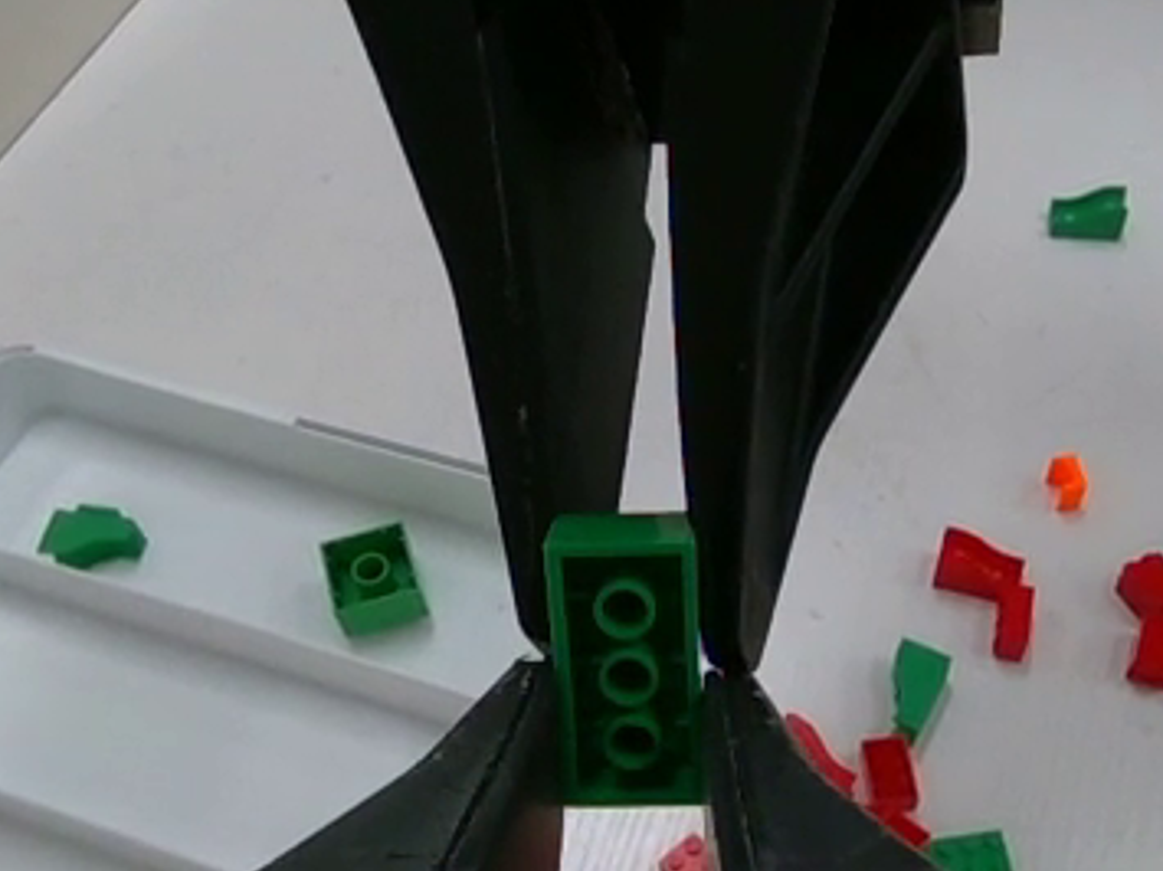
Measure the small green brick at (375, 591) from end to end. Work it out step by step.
Real span ≈ 3.8 cm
Edge pixels: (358, 535), (387, 629)
Apparent span = √((387 − 358)² + (629 − 535)²) = 98 px
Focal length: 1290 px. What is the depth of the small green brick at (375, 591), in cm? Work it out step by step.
Distance from the camera = focal length × real span / apparent span = 1290 × 3.8 / 98 = 50.0 cm
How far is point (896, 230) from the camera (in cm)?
16.3
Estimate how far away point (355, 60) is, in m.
0.670
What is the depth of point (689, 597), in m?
0.135
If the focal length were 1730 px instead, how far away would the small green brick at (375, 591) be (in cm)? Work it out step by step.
Distance from the camera = focal length × real span / apparent span = 1730 × 3.8 / 98 = 67.1 cm
